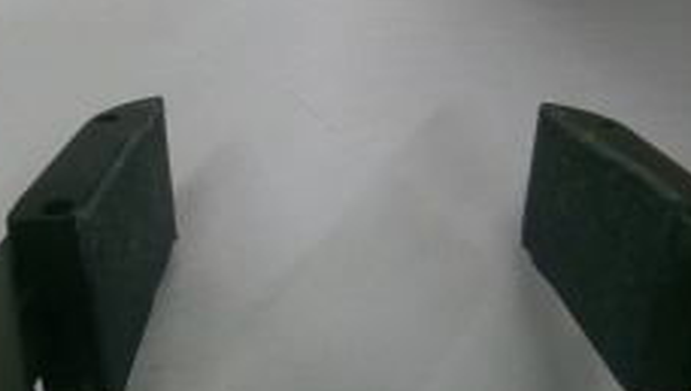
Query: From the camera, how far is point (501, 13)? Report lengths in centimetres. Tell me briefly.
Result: It's 13.9 centimeters away.
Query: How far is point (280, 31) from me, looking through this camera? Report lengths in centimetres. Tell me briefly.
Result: About 13.0 centimeters from the camera.
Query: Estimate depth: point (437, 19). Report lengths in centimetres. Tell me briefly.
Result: Depth: 13.7 centimeters.
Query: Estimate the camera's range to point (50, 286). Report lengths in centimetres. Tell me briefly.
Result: I'd say 6.7 centimeters.
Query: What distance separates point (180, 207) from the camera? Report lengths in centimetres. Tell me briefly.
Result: Estimated at 11.2 centimeters.
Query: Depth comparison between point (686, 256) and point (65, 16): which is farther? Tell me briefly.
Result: Point (65, 16) is further away.
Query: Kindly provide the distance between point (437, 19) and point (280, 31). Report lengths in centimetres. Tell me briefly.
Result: I'd say 3.3 centimeters.
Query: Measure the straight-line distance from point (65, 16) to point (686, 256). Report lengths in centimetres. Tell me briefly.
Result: That's roughly 11.3 centimeters.
